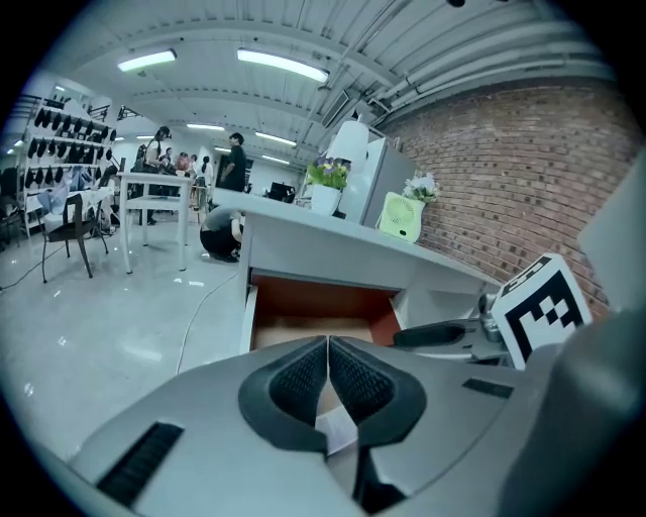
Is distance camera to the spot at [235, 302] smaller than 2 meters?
Yep
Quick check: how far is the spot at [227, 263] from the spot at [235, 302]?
Around 0.655 meters
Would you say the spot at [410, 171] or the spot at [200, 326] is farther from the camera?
The spot at [410, 171]
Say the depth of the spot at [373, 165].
Around 1.135 meters
